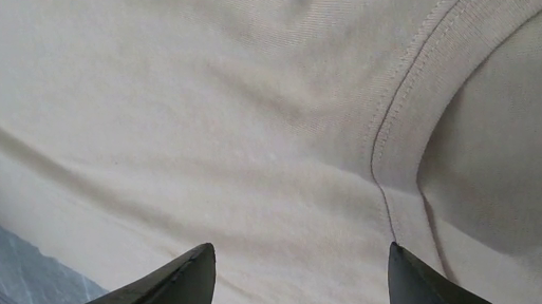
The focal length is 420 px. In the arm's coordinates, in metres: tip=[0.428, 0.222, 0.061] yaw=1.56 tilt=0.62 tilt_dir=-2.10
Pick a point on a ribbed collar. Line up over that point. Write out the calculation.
Ribbed collar: pixel (412, 109)
Where the gripper would land: (354, 198)
Error right in the picture ≈ 0.021 m
Error up in the picture ≈ 0.044 m
Picture right, in the arm's axes = (cos(yaw), sin(yaw)) = (cos(1.56), sin(1.56)) = (0.011, 1.000)
Picture up, in the arm's axes = (-sin(yaw), cos(yaw)) = (-1.000, 0.011)
Move = error right · picture right + error up · picture up = 0.021 · (0.011, 1.000) + 0.044 · (-1.000, 0.011) = (-0.044, 0.021) m
New position = tip + move = (0.428, 0.222) + (-0.044, 0.021) = (0.384, 0.243) m
Distance to move = √((-0.044)² + 0.021²) = 0.049 m
Lined up before moving (within 0.02 m)? 0.049 ≥ 0.02, so no
